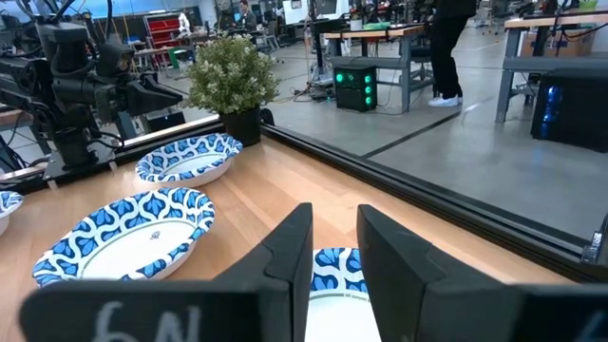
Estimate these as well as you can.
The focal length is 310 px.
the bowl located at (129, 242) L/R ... Left
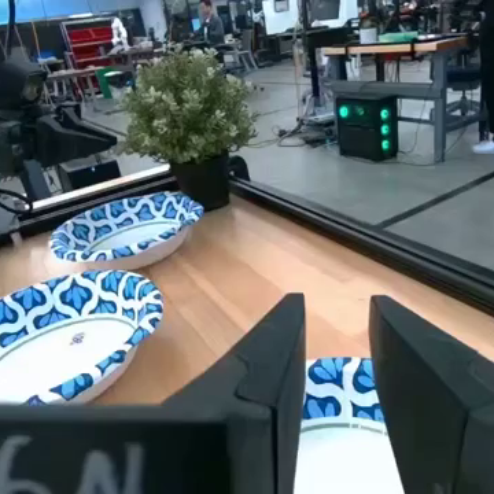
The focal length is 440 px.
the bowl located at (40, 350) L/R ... Left
